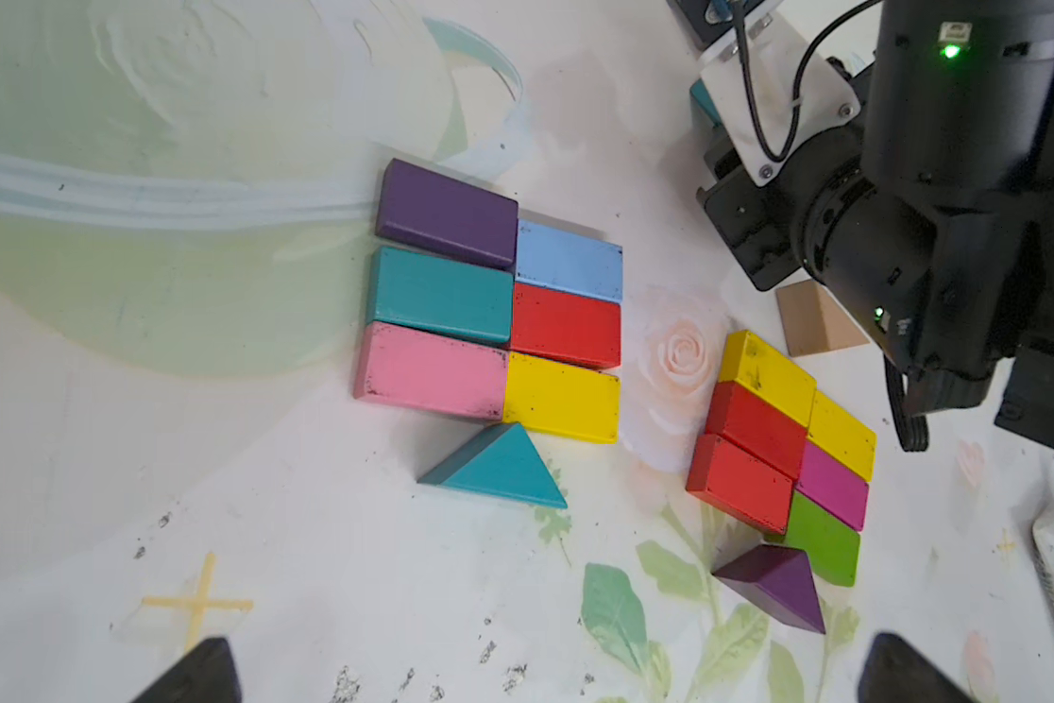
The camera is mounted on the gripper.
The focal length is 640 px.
the depth at the yellow brick at x=561, y=399, in cm? Return JSON.
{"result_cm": 28.7}
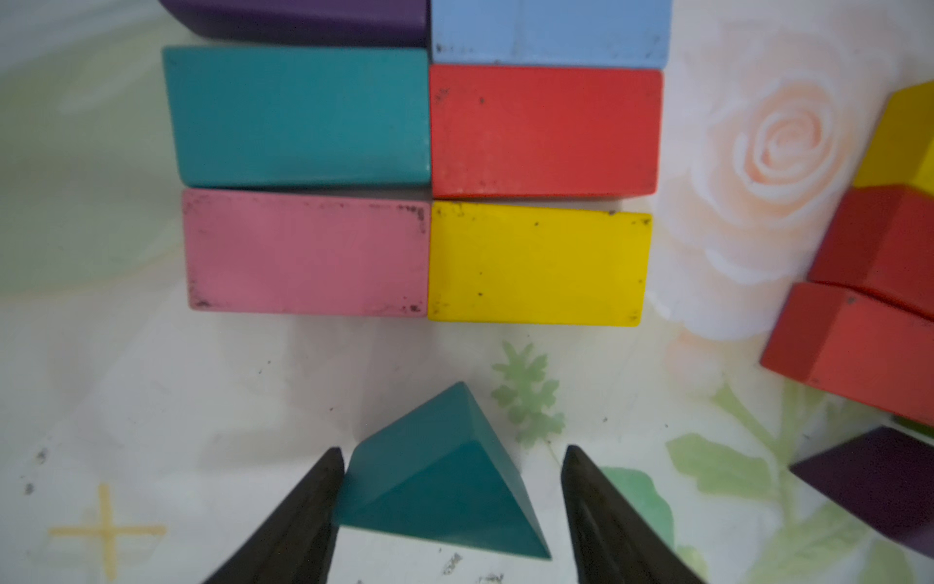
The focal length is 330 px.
the depth at the yellow block at x=523, y=264, in cm? Return JSON.
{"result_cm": 8.8}
